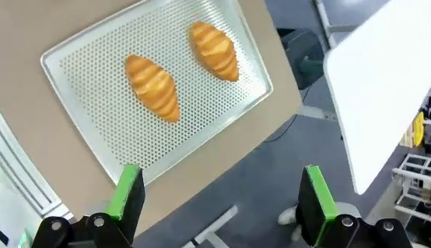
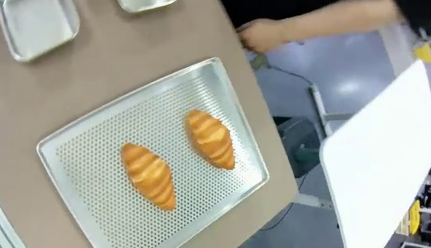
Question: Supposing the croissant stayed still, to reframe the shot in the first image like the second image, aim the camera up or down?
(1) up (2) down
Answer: (1) up

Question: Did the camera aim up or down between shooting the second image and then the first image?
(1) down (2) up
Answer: (1) down

